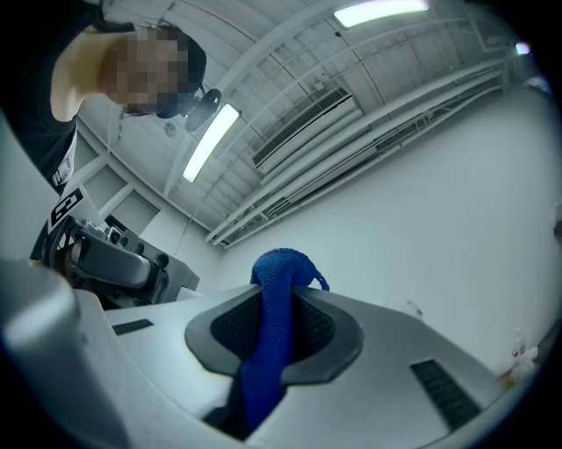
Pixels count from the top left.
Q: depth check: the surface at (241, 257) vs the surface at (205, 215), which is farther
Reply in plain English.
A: It would be the surface at (205, 215).
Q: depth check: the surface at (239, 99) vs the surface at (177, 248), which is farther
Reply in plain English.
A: It would be the surface at (177, 248).
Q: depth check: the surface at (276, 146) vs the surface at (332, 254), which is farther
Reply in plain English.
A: It would be the surface at (276, 146).
